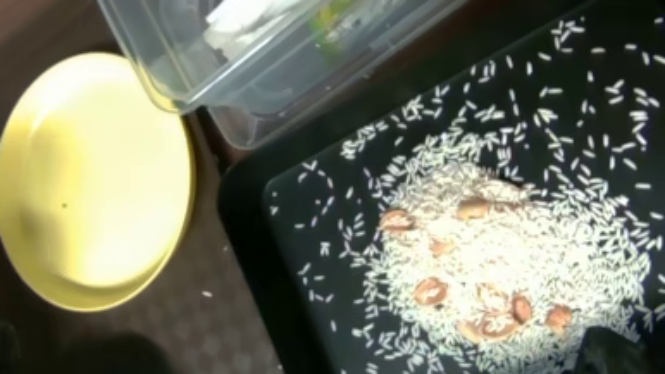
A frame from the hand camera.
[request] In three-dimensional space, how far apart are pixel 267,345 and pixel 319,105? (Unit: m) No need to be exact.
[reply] 0.15 meters
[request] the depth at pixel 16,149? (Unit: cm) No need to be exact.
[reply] 42 centimeters
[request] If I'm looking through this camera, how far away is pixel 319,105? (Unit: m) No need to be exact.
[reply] 0.35 meters
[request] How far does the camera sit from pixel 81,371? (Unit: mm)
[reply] 407 millimeters
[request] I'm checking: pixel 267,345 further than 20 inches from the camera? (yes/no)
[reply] no
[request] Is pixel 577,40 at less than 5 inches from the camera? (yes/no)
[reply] no
